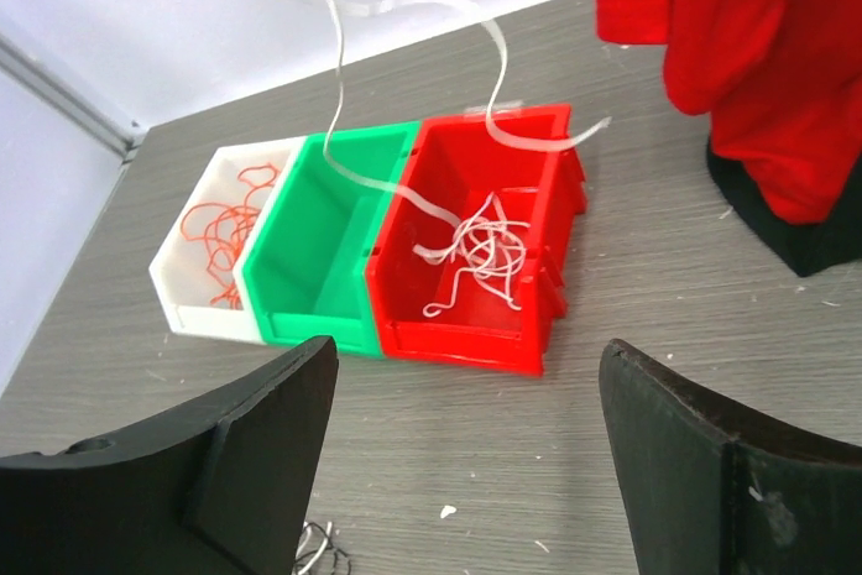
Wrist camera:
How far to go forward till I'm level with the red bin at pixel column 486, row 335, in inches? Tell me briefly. Estimated 4 inches.
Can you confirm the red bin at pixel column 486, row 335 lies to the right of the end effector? Yes.
